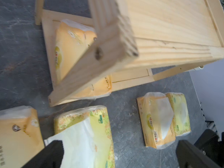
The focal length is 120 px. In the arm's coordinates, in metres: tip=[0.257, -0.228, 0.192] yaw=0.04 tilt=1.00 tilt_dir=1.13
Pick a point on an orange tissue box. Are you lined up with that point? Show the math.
Orange tissue box: pixel (70, 49)
Where the gripper would land, going straight down: (70, 137)
Offset right in the picture ≈ -0.024 m
Offset up in the picture ≈ 0.133 m
Picture right, in the arm's axes = (cos(yaw), sin(yaw)) = (cos(0.04), sin(0.04)) = (0.999, 0.040)
Picture up, in the arm's axes = (-sin(yaw), cos(yaw)) = (-0.040, 0.999)
Move = offset right × picture right + offset up × picture up = -0.024 × (0.999, 0.040) + 0.133 × (-0.040, 0.999) = (-0.029, 0.132) m
Target = tip + move = (0.257, -0.228) + (-0.029, 0.132) = (0.228, -0.096) m
Length of the move = √((-0.029)² + 0.132²) = 0.135 m
Lined up (within 0.02 m)? 0.135 ≥ 0.02, so no
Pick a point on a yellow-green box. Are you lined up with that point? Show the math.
Yellow-green box: pixel (180, 113)
Where the gripper would land, going straight down: (70, 137)
Offset right in the picture ≈ 0.339 m
Offset up in the picture ≈ 0.054 m
Picture right, in the arm's axes = (cos(yaw), sin(yaw)) = (cos(0.04), sin(0.04)) = (0.999, 0.040)
Picture up, in the arm's axes = (-sin(yaw), cos(yaw)) = (-0.040, 0.999)
Move = offset right × picture right + offset up × picture up = 0.339 × (0.999, 0.040) + 0.054 × (-0.040, 0.999) = (0.337, 0.068) m
Target = tip + move = (0.257, -0.228) + (0.337, 0.068) = (0.594, -0.160) m
Length of the move = √(0.337² + 0.068²) = 0.344 m
Lined up (within 0.02 m)? 0.344 ≥ 0.02, so no
